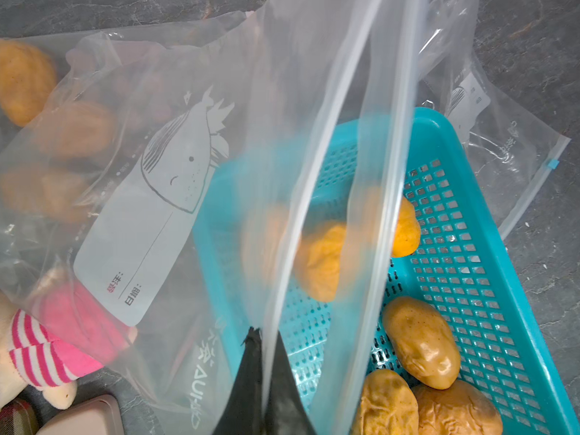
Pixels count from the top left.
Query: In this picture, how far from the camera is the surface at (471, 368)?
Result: about 0.300 metres
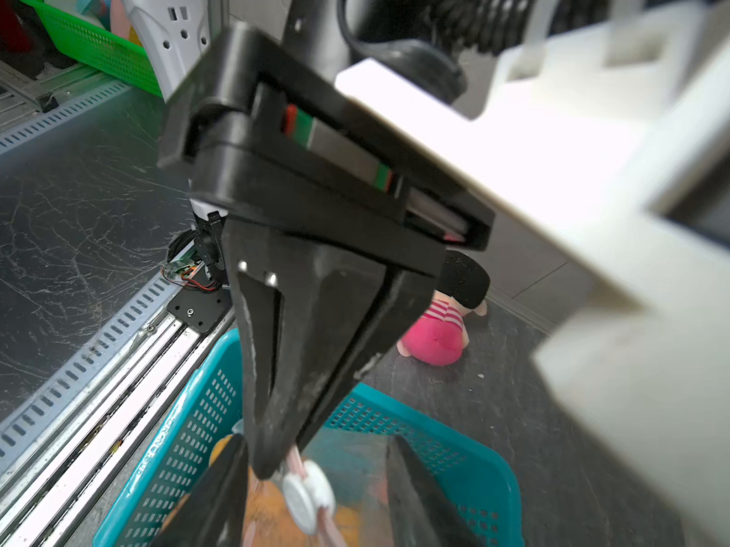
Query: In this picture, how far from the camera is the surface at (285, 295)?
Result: about 0.080 metres
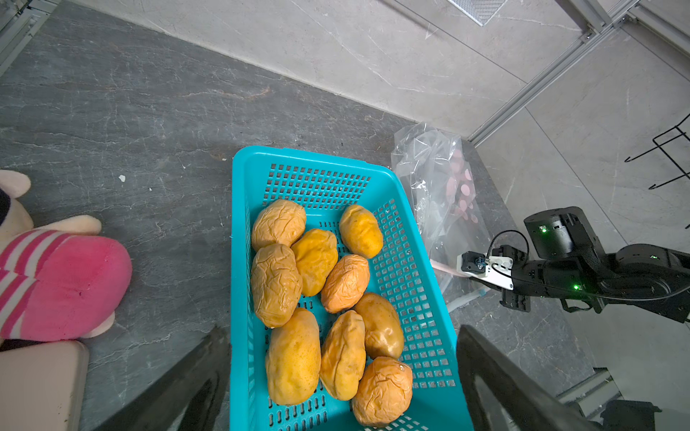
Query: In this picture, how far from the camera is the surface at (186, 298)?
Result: about 0.287 metres
